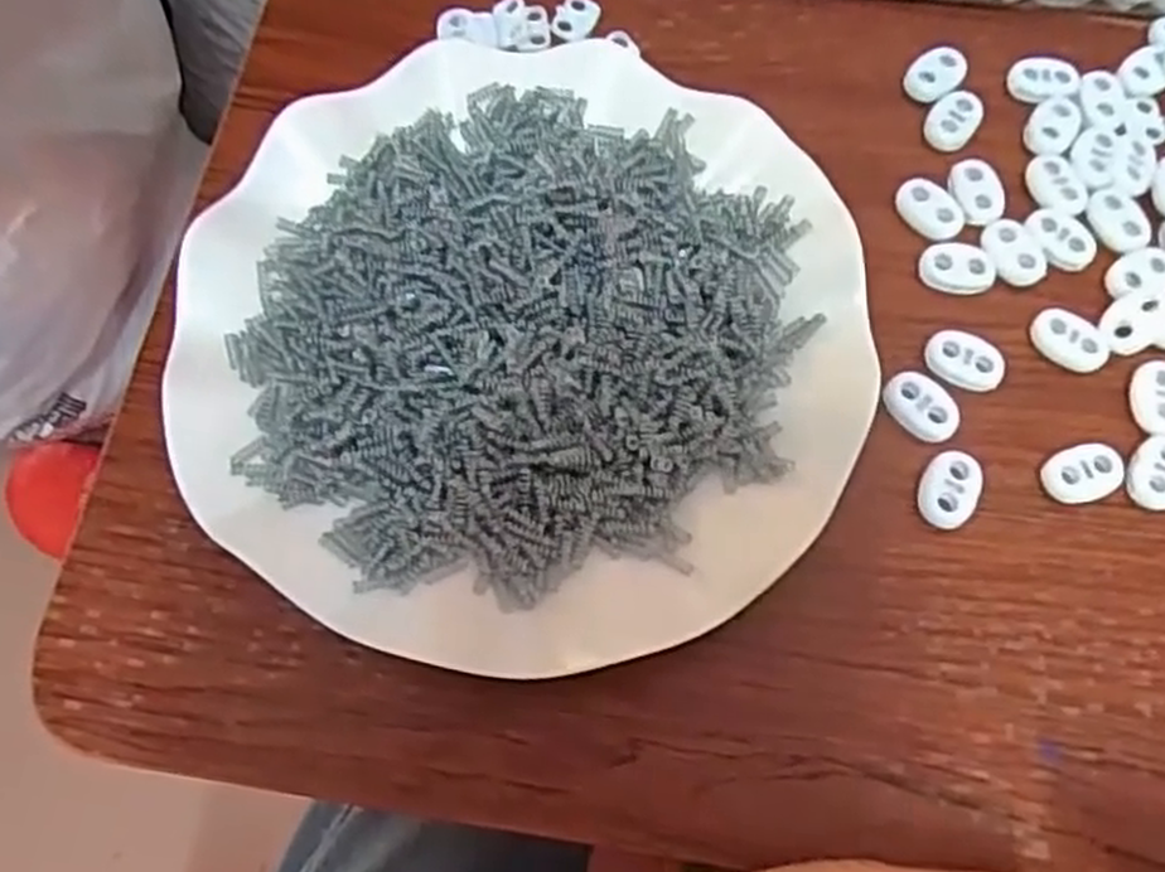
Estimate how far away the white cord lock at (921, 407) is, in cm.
28.6
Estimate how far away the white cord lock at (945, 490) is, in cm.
27.9
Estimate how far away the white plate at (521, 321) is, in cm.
28.3
